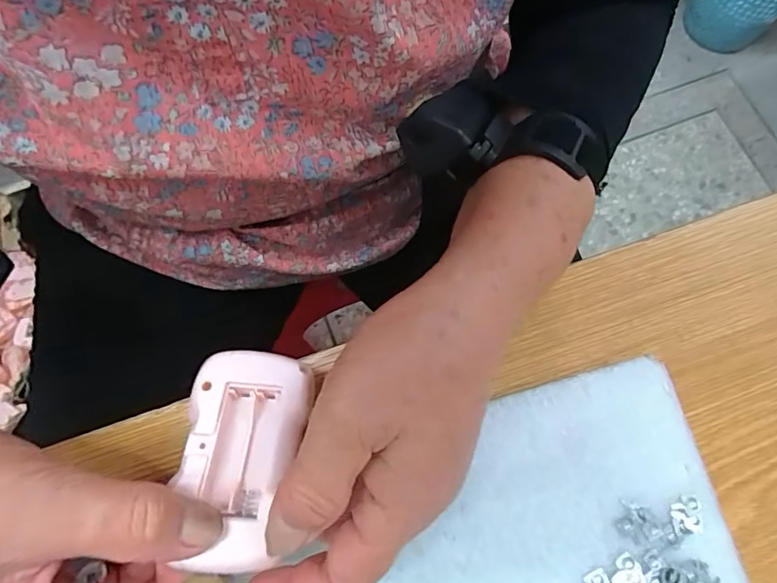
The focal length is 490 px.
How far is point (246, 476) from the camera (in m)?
0.200
